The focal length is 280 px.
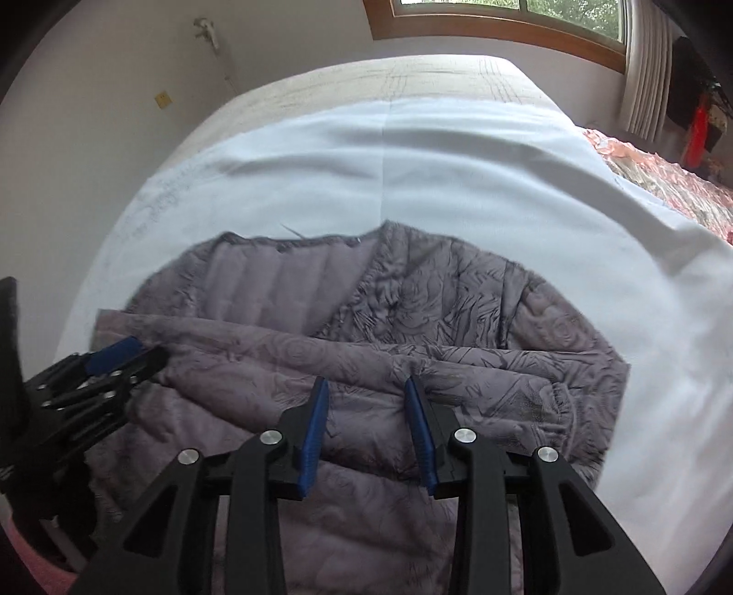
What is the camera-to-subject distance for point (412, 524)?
0.093 m

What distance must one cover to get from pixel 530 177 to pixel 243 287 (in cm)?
28.3

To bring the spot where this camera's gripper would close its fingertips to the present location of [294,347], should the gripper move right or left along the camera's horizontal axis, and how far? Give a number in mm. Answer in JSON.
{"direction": "left", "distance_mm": 40}

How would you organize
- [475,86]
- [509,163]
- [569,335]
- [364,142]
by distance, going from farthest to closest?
[475,86]
[364,142]
[509,163]
[569,335]

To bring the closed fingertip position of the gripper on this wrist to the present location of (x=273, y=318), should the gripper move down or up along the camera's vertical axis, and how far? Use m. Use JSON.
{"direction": "up", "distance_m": 0.031}

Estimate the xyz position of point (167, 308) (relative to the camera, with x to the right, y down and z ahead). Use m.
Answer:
(-0.189, -0.002, 0.221)

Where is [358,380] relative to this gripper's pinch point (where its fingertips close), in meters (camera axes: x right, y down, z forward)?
(-0.005, -0.003, 0.006)

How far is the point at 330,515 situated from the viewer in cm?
10.1

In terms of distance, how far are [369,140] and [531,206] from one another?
20.2 centimetres

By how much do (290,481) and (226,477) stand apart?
19 millimetres

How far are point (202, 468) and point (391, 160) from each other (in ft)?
0.968

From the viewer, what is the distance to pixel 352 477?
0.111 m

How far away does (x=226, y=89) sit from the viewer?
3.507ft

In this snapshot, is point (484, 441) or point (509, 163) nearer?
point (484, 441)

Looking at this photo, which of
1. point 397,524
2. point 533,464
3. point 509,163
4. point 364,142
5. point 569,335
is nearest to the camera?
point 533,464

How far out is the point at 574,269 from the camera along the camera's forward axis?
168 mm

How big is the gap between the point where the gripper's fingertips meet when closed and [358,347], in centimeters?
2.3

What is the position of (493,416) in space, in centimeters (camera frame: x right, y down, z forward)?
(5.6, 4.6, 10.9)

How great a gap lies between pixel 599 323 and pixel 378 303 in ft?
0.514

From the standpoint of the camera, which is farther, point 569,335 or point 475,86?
point 475,86

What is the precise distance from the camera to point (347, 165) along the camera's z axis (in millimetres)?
278

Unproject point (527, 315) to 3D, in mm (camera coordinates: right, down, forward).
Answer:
(95, 3, 148)

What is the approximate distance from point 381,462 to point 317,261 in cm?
15.3

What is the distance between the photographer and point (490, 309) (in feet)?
0.506

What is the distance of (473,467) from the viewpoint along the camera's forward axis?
0.062 metres

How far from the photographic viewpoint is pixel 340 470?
0.372 ft

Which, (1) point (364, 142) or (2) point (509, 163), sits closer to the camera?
(2) point (509, 163)
